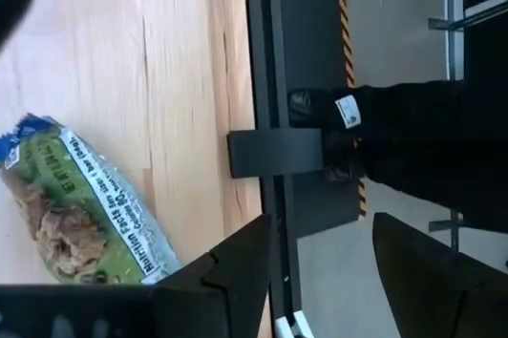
(1) can u tell if the green bar at x=76, y=215 is left or right of gripper
Solution: To grasp the green bar at x=76, y=215, the jaws have to slide left.
(2) I want to know the distance between the gripper fingertips and the black frame rail at x=281, y=221.
Solution: Distance from the claw tips to the black frame rail at x=281, y=221 is estimated at 76 millimetres.
(3) Vertically, in the gripper's view, how far is the green bar at x=76, y=215 from the jaws' center line?
Solution: The gripper's vertical error to the green bar at x=76, y=215, expressed in its own frame, is 4 millimetres up.
